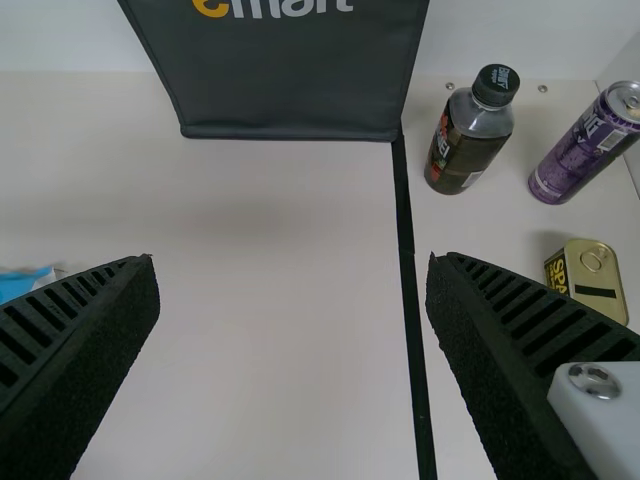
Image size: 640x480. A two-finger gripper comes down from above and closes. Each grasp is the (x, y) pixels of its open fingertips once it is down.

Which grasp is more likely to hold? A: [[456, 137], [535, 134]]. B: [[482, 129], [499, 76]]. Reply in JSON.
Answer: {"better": "B", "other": "misses"}

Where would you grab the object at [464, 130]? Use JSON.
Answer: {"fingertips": [[452, 85], [522, 118]]}

